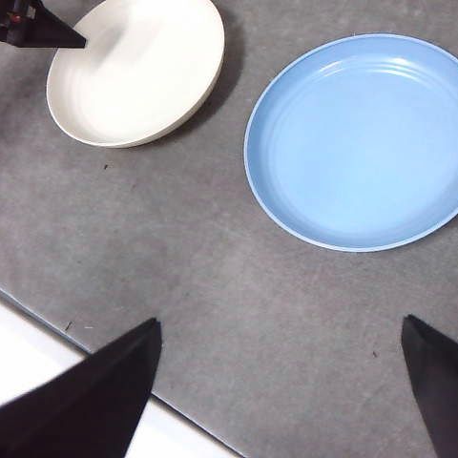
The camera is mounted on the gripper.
Input: What up/down adjustment of the end effector, in its own frame, centers it on the white plate at [145, 71]? (in mm) Roughly is fine. Digits only. Use signs: + is up.
Output: 61
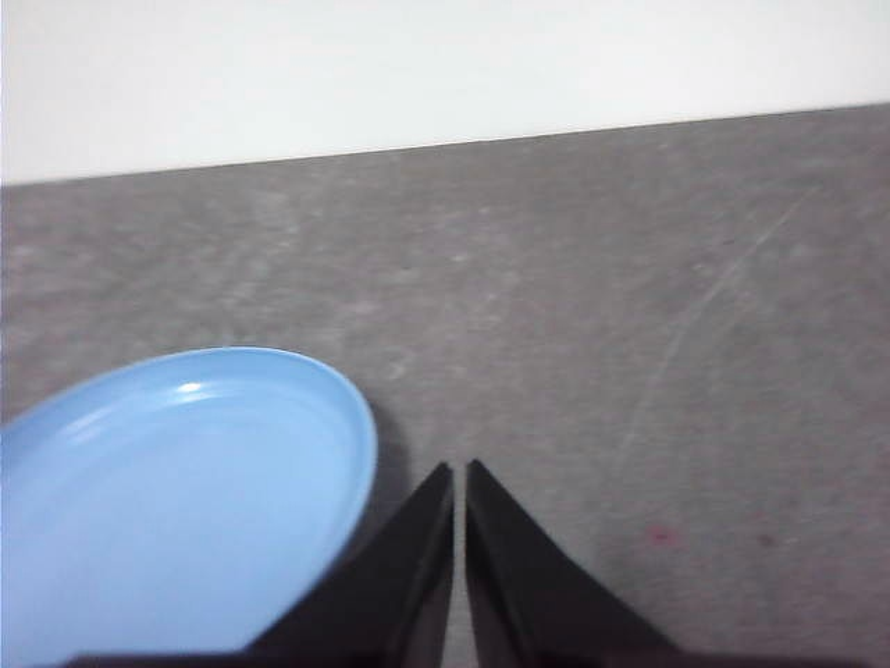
Input: What up/down adjustment of the end effector, in its own frame, centers it on the blue plate at [184, 493]? (in mm) Roughly is fine. Digits only. Positive means up.
Output: -102
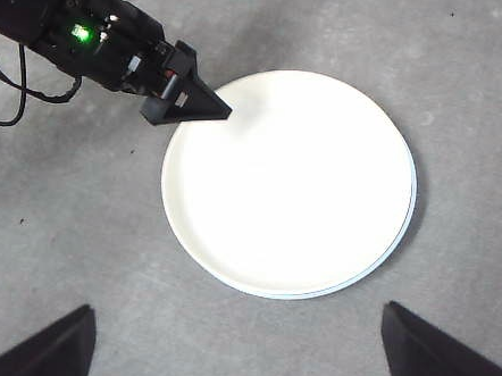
Input: What up/down adjustment of the end effector, in its own frame, centers it on the green light at [78, 33]? (in mm) Roughly is fine. Digits only. Positive means up.
Output: 50
